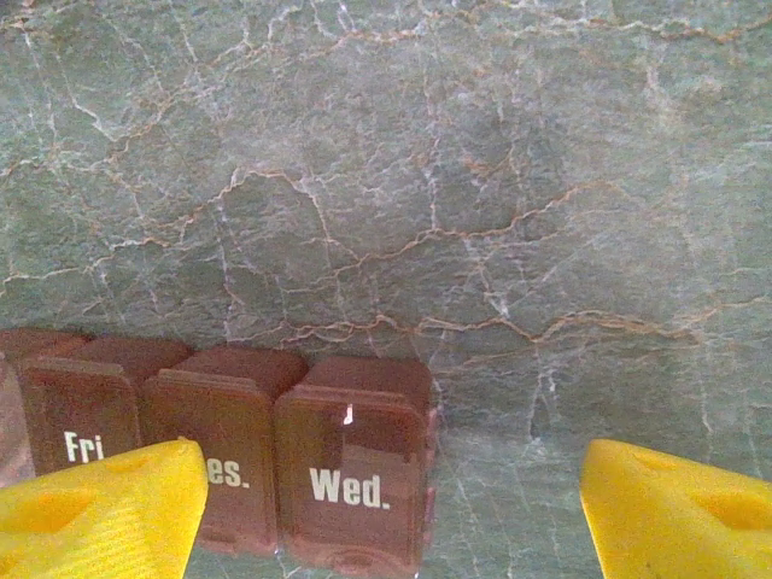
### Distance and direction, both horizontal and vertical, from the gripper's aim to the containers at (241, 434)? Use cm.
Left by 2.9 cm, then up by 0.8 cm

